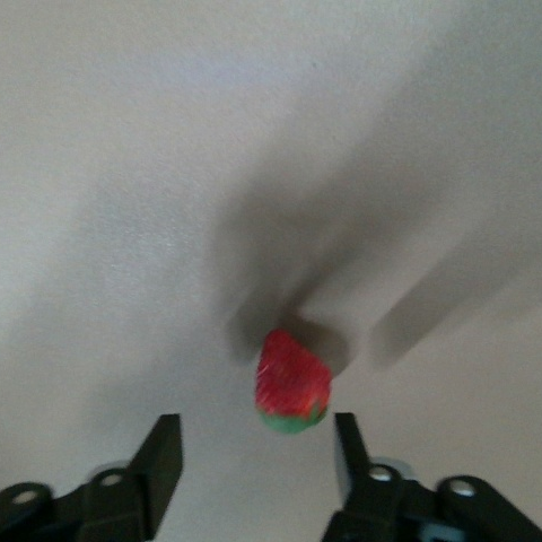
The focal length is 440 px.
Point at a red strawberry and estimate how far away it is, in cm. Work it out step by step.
Position in the image: (291, 378)
Endpoints: (281, 431), (302, 347)
Span in pixels = √((302 - 281)² + (431 - 347)²) = 87 px
True span ≈ 3.2 cm
Depth = focal length × true span / span in pixels = 440 × 3.2 / 87 = 16.2 cm
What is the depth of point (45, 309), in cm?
18.7
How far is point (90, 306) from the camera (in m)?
0.184
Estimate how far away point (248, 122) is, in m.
0.150
